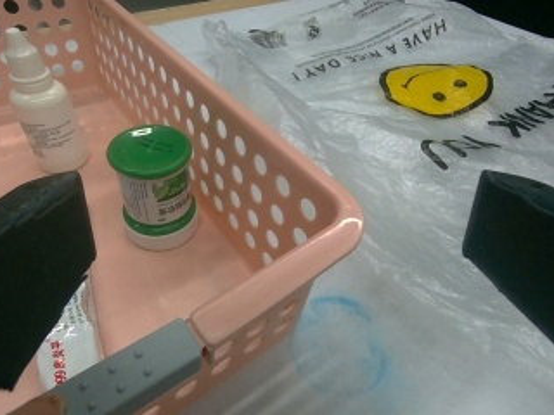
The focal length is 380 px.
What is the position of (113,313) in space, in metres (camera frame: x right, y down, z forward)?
(-0.078, 0.051, 0.175)

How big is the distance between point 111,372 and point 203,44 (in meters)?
0.378

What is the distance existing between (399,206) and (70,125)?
8.26 inches

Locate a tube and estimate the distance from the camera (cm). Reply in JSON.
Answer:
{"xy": [71, 339], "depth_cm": 14.6}

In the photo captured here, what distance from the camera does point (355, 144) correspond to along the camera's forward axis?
0.286m

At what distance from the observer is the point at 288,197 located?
14.7cm

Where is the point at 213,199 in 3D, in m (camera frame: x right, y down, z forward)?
(-0.035, -0.004, 0.204)

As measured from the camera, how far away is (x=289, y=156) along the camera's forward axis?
0.139 meters

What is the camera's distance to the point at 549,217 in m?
0.065

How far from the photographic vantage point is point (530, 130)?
322 mm

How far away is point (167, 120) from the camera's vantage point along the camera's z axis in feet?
0.715

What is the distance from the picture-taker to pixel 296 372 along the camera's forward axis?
0.166 metres

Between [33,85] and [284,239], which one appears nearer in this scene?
[284,239]

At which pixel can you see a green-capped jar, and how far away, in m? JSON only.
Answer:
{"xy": [153, 187], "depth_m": 0.171}

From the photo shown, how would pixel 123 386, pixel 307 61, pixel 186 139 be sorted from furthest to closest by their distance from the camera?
pixel 307 61, pixel 186 139, pixel 123 386

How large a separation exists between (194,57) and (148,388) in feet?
1.141

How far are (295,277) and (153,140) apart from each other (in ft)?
0.374

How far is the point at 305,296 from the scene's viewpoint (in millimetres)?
155

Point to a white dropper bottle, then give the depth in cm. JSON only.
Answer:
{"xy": [40, 102], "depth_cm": 20.2}

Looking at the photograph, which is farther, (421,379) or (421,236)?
(421,236)
